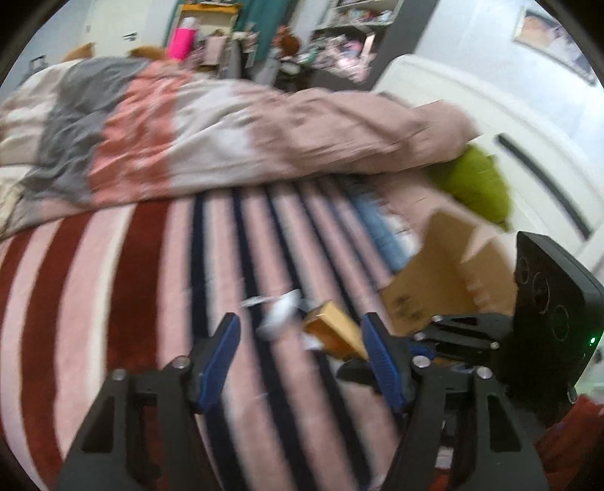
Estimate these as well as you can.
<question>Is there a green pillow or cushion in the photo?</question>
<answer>Yes, there is a green one near the headboard.</answer>
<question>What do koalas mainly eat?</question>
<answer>Koalas mainly eat eucalyptus leaves.</answer>
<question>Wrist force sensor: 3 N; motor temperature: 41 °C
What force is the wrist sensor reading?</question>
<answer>3 N</answer>
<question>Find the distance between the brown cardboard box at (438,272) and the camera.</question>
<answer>24.4 cm.</answer>
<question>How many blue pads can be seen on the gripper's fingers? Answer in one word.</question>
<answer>Two</answer>
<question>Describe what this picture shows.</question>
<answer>A gripper with black arms reaches over a bed with a striped sheet, where a small yellowish-brown box, a white object and an open cardboard box are lying.</answer>
